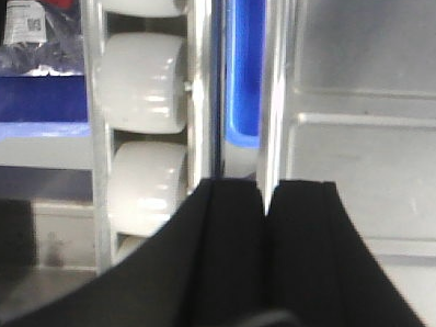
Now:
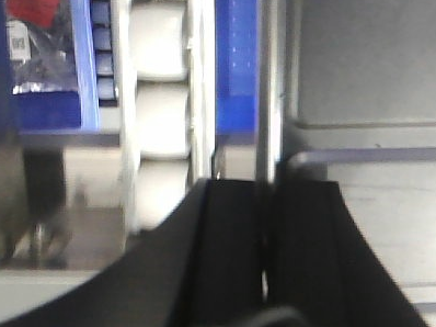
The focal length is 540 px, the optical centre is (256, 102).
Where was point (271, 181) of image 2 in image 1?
moved
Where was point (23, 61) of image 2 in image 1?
[39, 44]
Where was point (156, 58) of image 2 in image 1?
[143, 109]
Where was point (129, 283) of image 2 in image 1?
on the gripper
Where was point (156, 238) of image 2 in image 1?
on the gripper
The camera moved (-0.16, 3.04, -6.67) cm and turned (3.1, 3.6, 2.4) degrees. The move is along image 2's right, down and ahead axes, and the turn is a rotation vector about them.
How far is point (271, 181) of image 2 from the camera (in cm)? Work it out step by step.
Same point in image 1: it moved, so can't triangulate
Depth by eye ≈ 11.7 cm
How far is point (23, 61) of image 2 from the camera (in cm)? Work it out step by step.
Same point in image 1: (39, 44)
Lens distortion: small
Without the rotation = (39, 44) rotated by (-3.1, -3.6, -2.4) degrees = (-2, 82)
Shift in x = -2 - 23 = -25 px
Pixels from centre = -2 - 256 = -258 px
Depth = (focal length * move right - pixels from centre * move ahead) / shift = (540 * (-0.16) - (-258) * (-6.67)) / (-25) = (-86.4 - 1720.86) / (-25) = -1807.26 / (-25) = 72.3 cm
